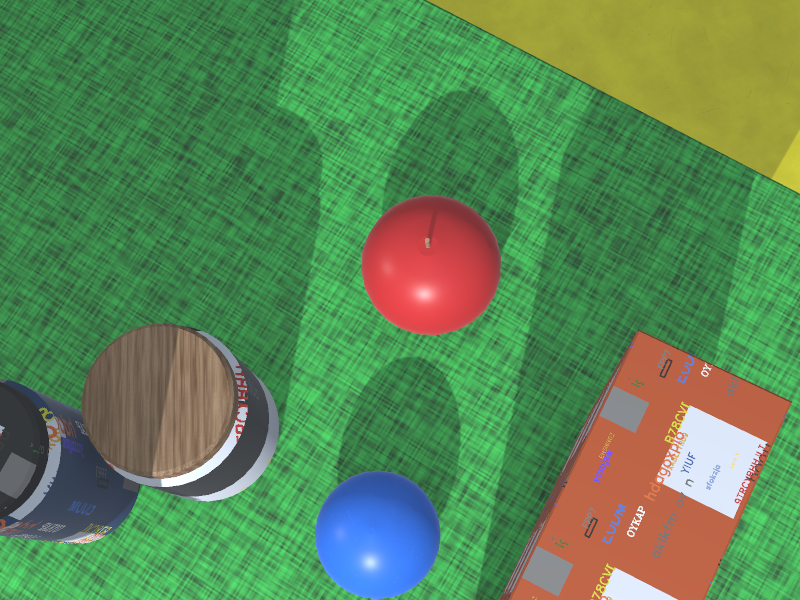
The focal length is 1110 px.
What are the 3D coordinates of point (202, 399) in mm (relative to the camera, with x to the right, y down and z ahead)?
(-95, 48, 537)

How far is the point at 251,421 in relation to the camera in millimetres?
566

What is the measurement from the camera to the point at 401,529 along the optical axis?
1.848ft

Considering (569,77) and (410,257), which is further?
(569,77)

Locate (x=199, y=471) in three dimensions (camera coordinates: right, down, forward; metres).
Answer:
(-0.098, 0.084, 0.546)

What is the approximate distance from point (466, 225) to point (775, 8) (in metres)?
1.07

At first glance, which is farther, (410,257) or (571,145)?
(571,145)

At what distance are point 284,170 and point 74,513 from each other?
0.24 meters

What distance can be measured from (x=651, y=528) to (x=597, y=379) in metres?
0.23

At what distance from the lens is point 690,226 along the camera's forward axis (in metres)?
0.66

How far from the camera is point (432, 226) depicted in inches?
23.43

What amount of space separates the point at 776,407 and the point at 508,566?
0.24m

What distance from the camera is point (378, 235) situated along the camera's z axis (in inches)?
23.87

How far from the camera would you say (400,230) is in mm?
598

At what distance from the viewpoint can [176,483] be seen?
0.55 meters

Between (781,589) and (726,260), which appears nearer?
(781,589)

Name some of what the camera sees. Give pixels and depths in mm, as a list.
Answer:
- jar (179, 413): 536 mm

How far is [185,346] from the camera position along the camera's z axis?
21.42 inches
